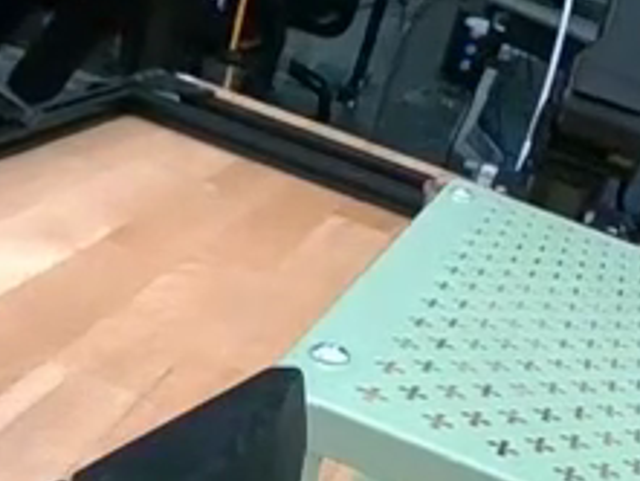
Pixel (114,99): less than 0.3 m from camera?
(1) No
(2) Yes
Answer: (1) No
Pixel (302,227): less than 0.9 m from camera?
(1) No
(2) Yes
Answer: (2) Yes
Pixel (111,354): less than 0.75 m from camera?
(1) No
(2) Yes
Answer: (2) Yes
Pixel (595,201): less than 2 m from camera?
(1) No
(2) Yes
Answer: (2) Yes
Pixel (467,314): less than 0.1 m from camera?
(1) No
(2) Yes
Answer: (1) No
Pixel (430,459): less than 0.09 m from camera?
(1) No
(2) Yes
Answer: (1) No
